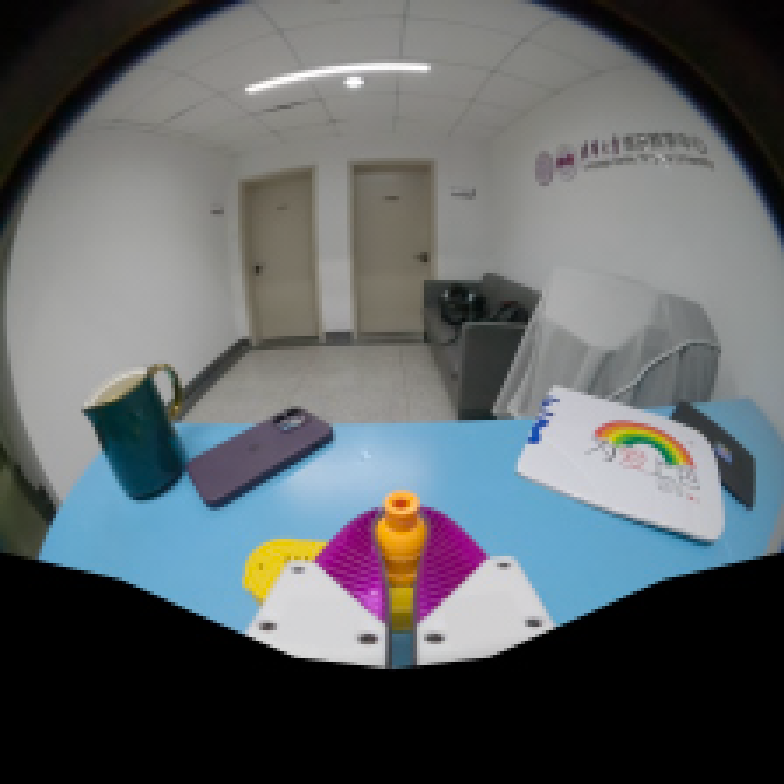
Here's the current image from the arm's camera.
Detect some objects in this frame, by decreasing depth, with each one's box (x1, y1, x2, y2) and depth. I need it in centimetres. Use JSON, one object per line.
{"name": "beige door", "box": [354, 164, 434, 336], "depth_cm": 296.0}
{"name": "beige door", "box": [245, 172, 318, 340], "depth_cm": 293.6}
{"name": "black bag", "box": [441, 284, 486, 326], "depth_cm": 254.9}
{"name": "black bag", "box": [486, 301, 528, 322], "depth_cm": 205.9}
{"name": "gray sofa", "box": [424, 273, 542, 420], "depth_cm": 163.0}
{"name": "white plastic cover", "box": [494, 270, 721, 420], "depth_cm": 60.0}
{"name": "purple smartphone", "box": [189, 410, 332, 508], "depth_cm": 28.9}
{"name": "yellow plastic object", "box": [242, 539, 326, 602], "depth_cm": 16.3}
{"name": "yellow plastic object", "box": [388, 588, 413, 630], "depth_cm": 14.4}
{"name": "yellow plastic object", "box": [374, 490, 427, 588], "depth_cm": 12.1}

